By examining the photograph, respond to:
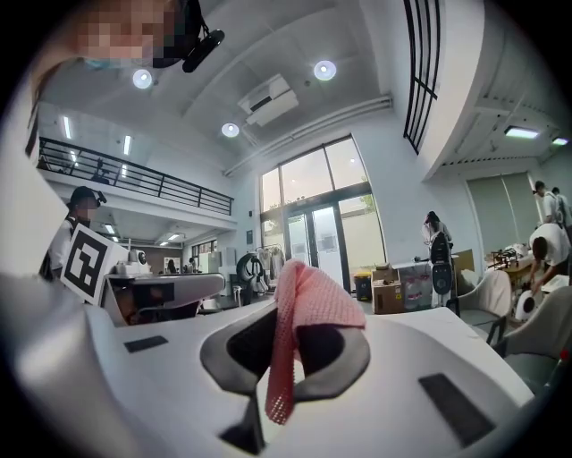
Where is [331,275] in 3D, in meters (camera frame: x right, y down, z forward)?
(1.118, 1.099, 3.370)

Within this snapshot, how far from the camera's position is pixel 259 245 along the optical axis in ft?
14.34

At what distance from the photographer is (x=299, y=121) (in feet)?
12.31

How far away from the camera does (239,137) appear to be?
429.1 centimetres

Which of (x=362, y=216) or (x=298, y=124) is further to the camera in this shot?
(x=298, y=124)

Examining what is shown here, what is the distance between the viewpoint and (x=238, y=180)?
5.24 m

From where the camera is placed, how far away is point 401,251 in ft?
7.71

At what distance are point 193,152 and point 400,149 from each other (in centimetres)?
634.0

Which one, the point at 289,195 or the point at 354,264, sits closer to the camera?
the point at 354,264

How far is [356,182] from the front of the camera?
332.2cm

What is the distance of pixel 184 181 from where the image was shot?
3.46 metres

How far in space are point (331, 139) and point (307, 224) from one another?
286.4cm

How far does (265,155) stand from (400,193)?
4.29m

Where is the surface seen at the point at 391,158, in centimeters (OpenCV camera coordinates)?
(254.1, -182.8, 259.2)

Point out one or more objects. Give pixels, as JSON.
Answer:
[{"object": "cloth", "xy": [313, 301]}]

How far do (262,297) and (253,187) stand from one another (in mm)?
3738

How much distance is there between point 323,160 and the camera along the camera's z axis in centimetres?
388.9

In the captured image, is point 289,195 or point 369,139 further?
point 289,195
